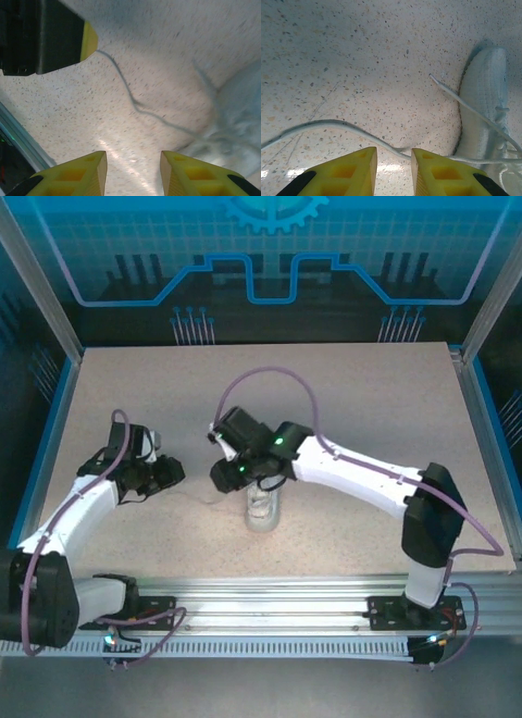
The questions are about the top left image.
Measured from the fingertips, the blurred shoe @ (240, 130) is 0.138 m away.
